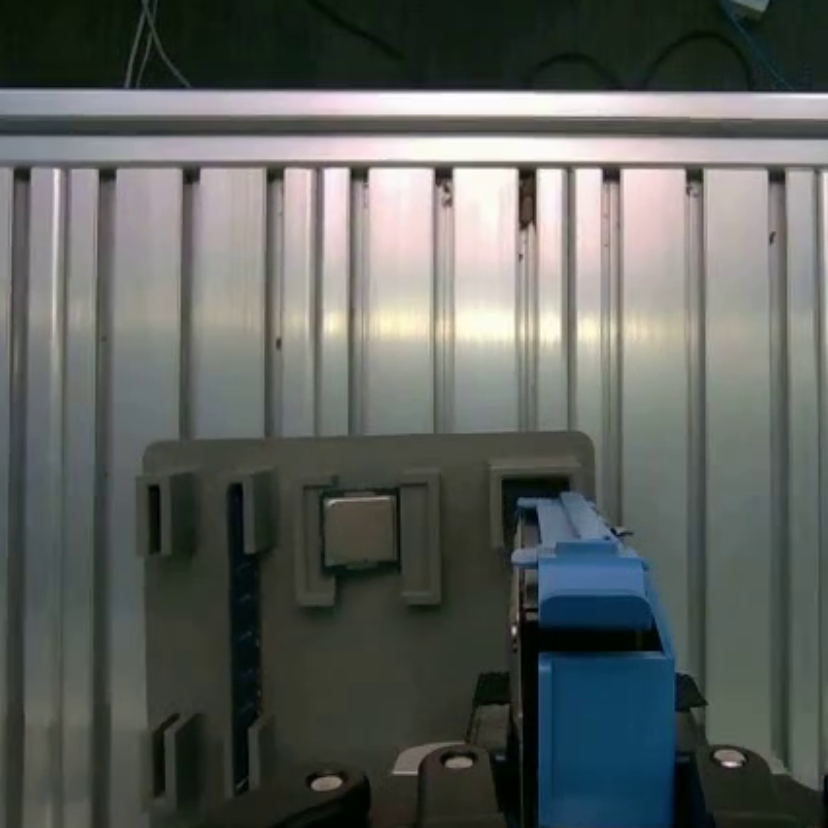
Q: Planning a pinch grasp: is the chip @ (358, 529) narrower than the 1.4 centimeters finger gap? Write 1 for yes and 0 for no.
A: 0
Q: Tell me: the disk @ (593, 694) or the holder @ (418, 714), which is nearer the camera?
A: the disk
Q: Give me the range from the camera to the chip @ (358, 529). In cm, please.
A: 34.4 centimeters
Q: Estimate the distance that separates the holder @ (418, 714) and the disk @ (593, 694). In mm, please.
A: 260 millimeters
